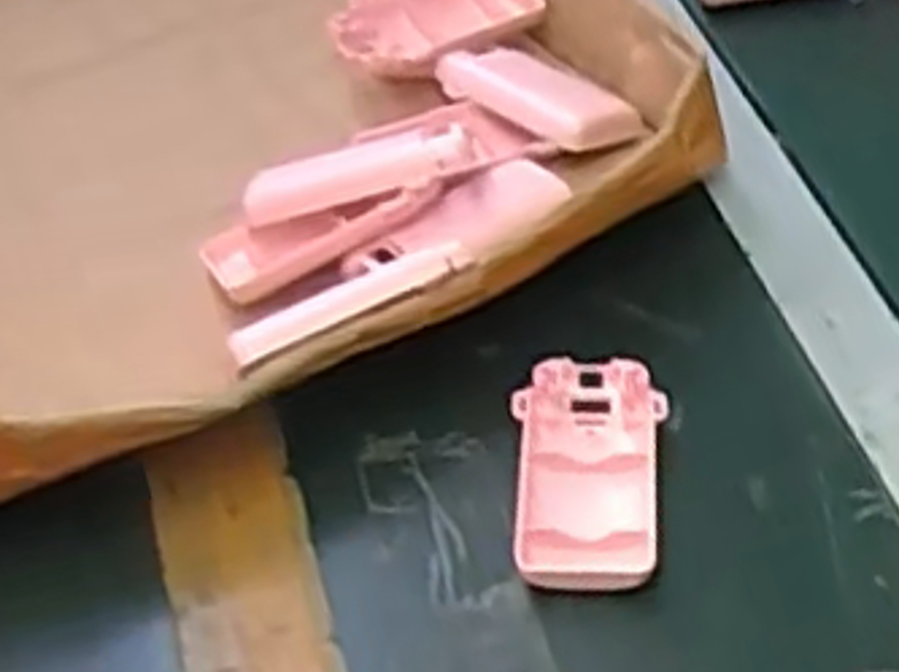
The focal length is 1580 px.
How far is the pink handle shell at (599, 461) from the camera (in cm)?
53.5
